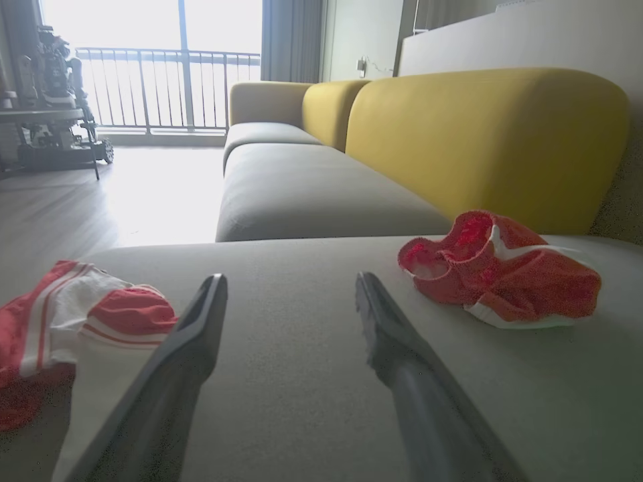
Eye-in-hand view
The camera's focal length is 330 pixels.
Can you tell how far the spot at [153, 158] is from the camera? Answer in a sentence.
From the viewpoint of this photo, the spot at [153, 158] is 2.6 metres away.
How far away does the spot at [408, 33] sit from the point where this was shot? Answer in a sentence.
The estimated depth of the spot at [408, 33] from the camera is 1.7 metres.
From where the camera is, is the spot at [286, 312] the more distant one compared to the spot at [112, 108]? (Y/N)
N
